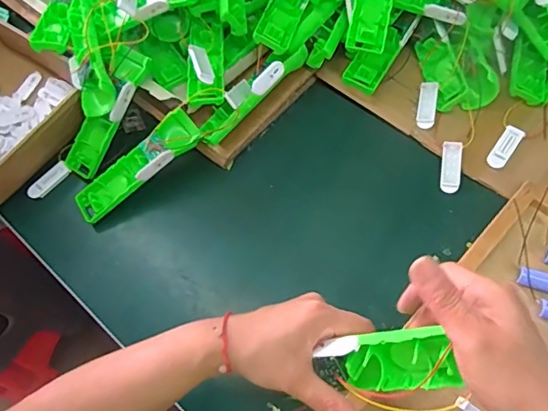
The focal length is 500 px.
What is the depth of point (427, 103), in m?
0.589
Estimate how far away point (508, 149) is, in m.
0.557
